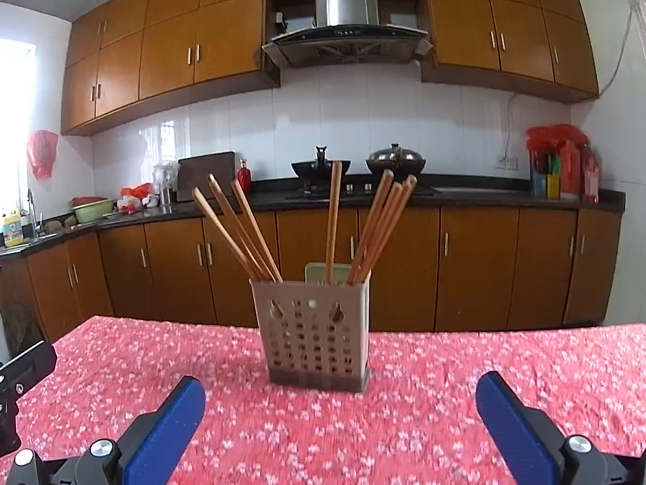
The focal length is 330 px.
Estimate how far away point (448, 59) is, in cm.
131.2
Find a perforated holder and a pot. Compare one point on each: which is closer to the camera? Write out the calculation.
Perforated holder: at (313, 329), depth ≈ 35.8 cm
Pot: at (405, 162), depth ≈ 148.7 cm
Compare the depths: 35.8 < 148.7
Answer: perforated holder
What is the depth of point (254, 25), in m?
1.282
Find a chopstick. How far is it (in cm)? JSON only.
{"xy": [202, 202], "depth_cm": 29.7}
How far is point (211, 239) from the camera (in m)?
1.470
